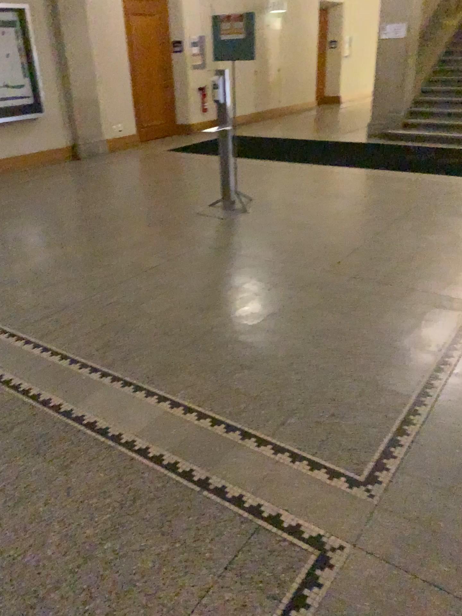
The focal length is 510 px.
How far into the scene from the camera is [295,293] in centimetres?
346

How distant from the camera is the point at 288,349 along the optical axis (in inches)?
111

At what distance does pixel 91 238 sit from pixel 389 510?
3.64 meters

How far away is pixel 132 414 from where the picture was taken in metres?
2.34

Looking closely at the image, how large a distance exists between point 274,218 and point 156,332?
2339mm

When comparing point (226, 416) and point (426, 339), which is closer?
point (226, 416)

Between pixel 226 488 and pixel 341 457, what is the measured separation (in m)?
0.48

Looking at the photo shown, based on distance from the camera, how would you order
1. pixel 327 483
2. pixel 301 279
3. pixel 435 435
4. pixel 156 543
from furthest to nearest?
pixel 301 279 → pixel 435 435 → pixel 327 483 → pixel 156 543

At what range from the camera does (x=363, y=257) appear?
13.2 ft

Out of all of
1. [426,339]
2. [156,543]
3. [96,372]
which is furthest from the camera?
[426,339]

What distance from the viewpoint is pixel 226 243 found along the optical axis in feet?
14.5

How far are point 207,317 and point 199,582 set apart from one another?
1.78 metres

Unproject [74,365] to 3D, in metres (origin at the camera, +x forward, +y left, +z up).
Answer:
(2.73, 0.83, -0.35)

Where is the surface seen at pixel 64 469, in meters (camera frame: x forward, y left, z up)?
(2.03, 0.66, -0.67)

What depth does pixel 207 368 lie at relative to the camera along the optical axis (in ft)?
8.77

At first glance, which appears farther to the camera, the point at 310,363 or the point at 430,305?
the point at 430,305

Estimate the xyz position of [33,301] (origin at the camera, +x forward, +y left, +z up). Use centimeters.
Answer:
(352, 135, 0)

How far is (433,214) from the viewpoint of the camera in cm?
493

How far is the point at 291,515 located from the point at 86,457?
0.86 meters

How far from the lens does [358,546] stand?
167cm

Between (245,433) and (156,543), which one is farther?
(245,433)

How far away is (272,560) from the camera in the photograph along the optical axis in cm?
164

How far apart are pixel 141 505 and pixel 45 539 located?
34 cm
